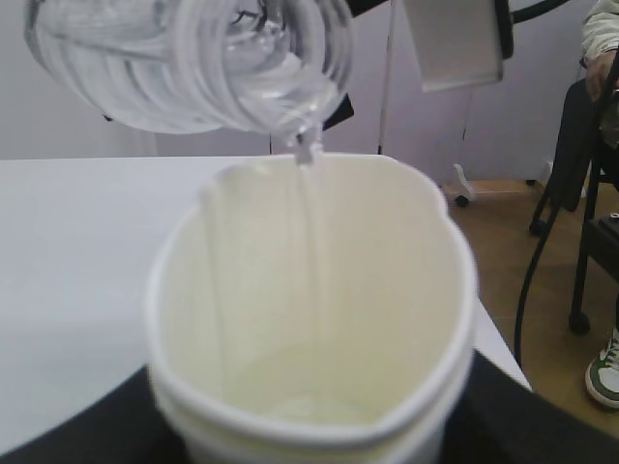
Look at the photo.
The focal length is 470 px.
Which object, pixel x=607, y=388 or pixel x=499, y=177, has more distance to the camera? Pixel x=499, y=177
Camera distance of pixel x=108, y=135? 1052 millimetres
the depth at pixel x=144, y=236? 384 millimetres
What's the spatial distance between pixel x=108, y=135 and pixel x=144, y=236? 761 millimetres
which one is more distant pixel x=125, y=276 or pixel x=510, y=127 Pixel x=510, y=127
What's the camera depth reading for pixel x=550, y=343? 1306 millimetres
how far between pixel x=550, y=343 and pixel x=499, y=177 920 millimetres
